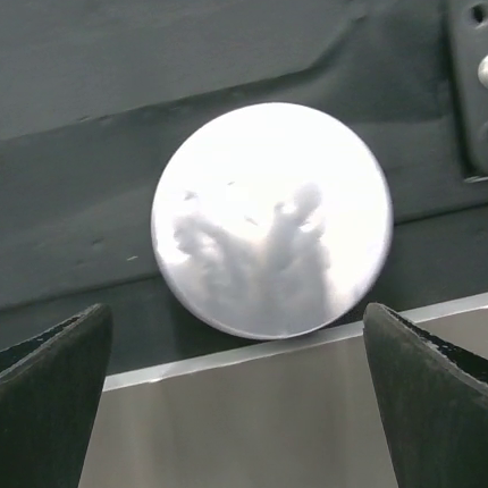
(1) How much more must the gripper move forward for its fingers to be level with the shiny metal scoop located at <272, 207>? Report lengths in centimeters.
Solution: 3.6 centimeters
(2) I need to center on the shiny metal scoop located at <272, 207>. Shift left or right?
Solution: Right
